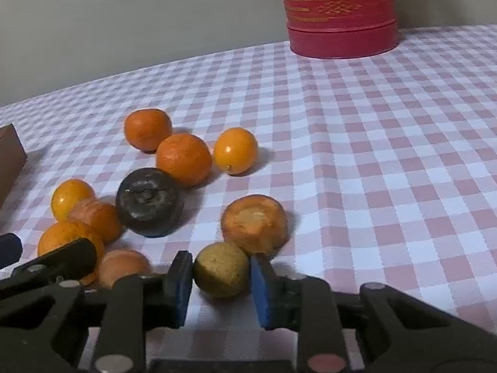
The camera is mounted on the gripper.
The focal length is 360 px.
### For the dark fruit at (151, 199) to come late in a sideways sweep across the picture, which side should the sweep start on, right or left?
right

### Suppose a robot must pull the pink-and-white checked cloth at (449, 167), not push it, so it ends up further off-centre in the image. Which side of the pink-and-white checked cloth at (449, 167) should the gripper hold, left or right?
right

